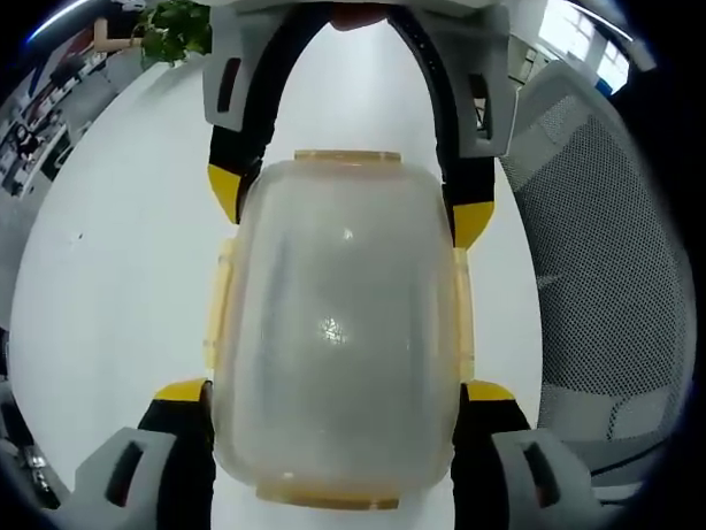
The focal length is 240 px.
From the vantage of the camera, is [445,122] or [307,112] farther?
[307,112]

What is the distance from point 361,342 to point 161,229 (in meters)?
0.23

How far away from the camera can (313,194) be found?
15.0 cm

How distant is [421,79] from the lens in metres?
0.31

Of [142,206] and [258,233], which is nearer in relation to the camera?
[258,233]

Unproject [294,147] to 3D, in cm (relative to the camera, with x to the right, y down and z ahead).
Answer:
(-6.1, -12.6, 23.4)

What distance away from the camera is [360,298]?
0.468 ft

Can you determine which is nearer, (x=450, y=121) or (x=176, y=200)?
(x=450, y=121)

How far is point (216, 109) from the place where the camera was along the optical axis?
77mm

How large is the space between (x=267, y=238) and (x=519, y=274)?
0.21 m

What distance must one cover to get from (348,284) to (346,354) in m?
0.04

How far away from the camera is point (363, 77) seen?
30.5 cm

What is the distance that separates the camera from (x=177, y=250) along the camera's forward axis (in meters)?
0.19

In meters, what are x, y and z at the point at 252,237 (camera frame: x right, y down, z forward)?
(-0.059, -0.016, 0.133)

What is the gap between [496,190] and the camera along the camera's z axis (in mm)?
222

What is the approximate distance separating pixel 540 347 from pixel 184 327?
1.014 ft

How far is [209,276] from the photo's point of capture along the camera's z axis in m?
0.18
